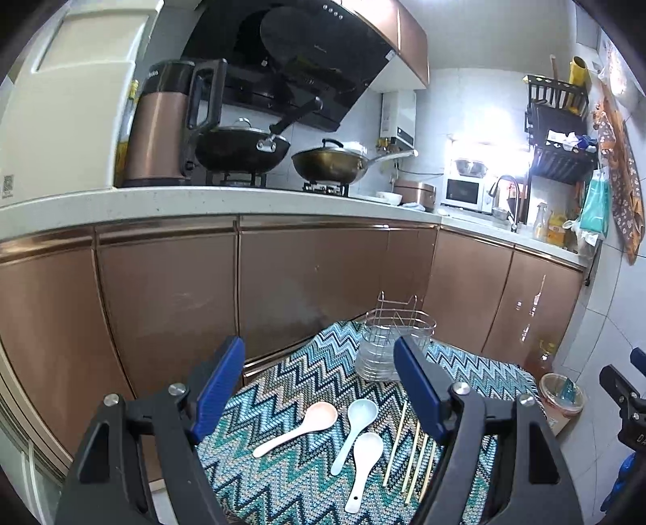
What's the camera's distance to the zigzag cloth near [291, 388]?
Around 16.5 inches.
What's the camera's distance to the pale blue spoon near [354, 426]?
Around 13.2 inches.
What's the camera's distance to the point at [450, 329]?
Around 50.1 inches.
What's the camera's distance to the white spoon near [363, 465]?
Around 10.3 inches.
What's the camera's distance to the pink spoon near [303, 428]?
Around 12.8 inches.
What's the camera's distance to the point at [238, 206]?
Around 16.2 inches.
